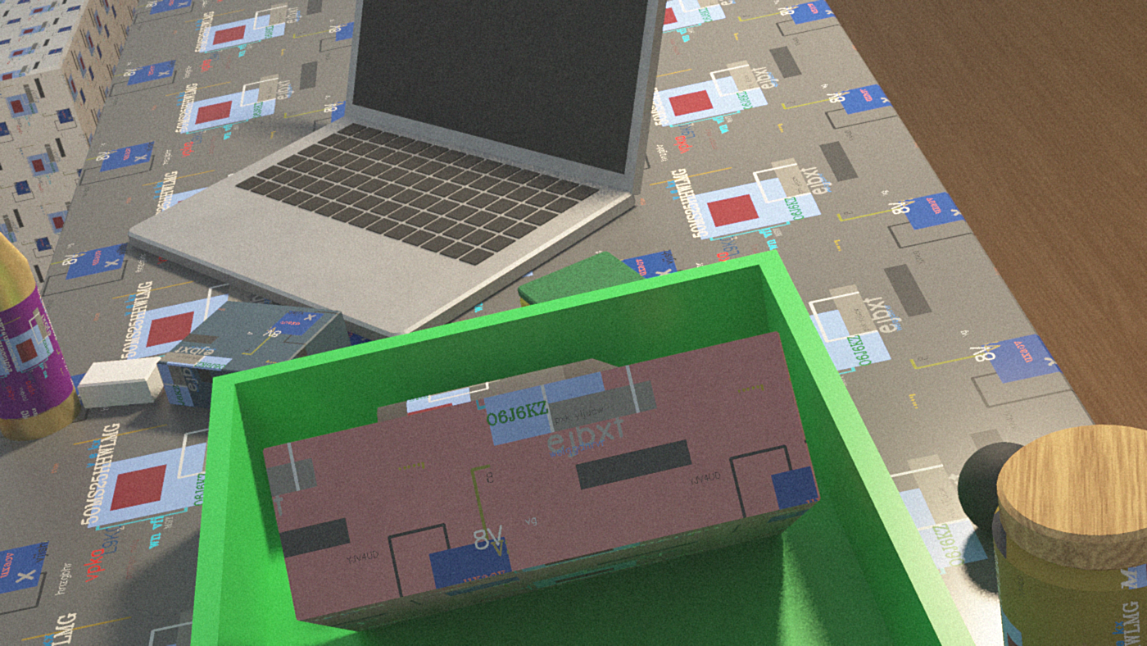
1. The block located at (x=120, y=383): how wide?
Approx. 28 mm.
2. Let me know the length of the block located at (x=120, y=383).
Approx. 50 mm.
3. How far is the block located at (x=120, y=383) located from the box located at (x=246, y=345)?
Approx. 82 mm.
